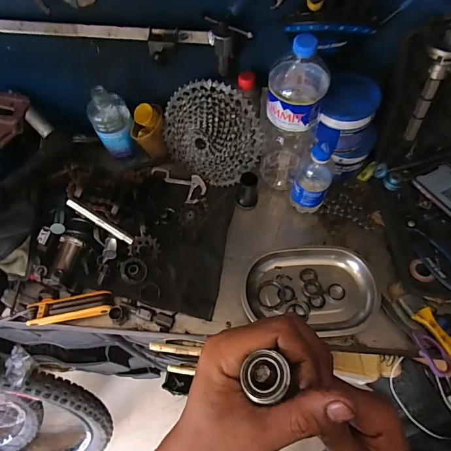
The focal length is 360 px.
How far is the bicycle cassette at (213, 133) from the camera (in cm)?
66.3
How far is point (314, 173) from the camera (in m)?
0.602
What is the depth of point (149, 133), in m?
0.691
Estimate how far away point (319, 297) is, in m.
0.593
